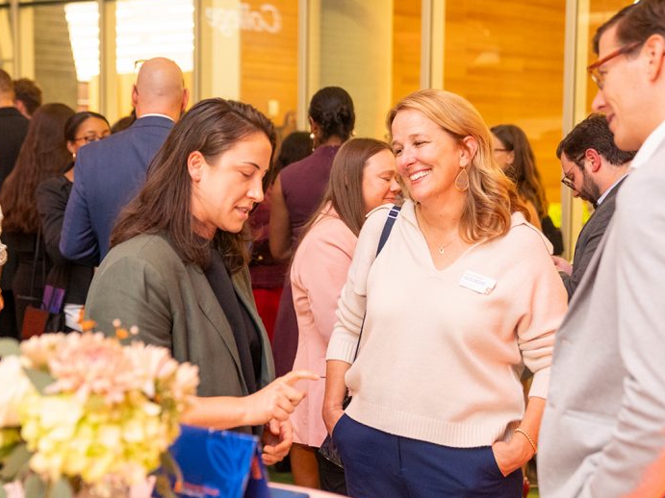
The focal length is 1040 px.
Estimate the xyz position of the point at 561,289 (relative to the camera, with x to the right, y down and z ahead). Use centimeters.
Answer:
(58, 10, 262)

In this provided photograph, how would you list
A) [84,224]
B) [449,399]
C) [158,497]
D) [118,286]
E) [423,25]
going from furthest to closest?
[423,25], [84,224], [449,399], [118,286], [158,497]

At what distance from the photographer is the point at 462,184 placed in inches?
107

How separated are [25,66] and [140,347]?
952 cm

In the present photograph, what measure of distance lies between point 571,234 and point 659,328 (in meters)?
5.65

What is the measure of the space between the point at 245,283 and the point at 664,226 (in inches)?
48.5

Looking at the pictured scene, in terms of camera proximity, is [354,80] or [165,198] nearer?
[165,198]

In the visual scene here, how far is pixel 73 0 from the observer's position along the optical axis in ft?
32.9

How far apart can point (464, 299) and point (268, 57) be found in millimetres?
6461

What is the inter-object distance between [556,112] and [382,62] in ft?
4.95

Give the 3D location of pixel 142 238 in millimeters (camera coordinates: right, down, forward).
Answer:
(-407, -22, 2221)

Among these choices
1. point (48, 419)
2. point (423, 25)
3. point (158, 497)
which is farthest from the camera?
point (423, 25)

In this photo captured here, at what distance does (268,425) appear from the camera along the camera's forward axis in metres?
2.36

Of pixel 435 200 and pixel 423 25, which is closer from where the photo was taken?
pixel 435 200

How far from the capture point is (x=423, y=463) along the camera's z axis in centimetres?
256

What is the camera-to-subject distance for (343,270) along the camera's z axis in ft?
11.4

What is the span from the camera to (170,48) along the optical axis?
9316 millimetres

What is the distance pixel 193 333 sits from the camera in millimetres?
2222

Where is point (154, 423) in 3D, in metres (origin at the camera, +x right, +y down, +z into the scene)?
(-0.25, 0.24, 1.43)

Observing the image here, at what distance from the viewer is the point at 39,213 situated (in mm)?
4979

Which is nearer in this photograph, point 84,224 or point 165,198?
point 165,198

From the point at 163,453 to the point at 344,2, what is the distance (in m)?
7.14

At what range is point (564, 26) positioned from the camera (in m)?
7.17
